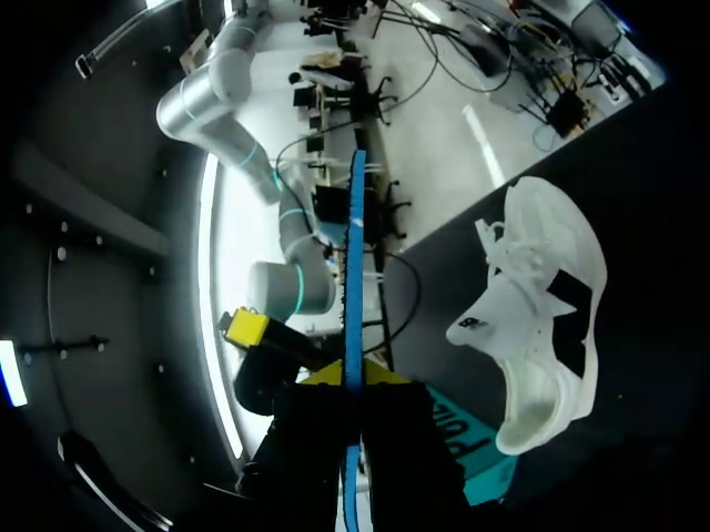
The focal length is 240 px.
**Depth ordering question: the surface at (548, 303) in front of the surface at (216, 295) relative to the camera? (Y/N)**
Y

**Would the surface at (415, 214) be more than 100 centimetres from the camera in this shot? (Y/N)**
Y

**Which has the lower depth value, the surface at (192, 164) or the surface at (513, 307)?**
the surface at (513, 307)

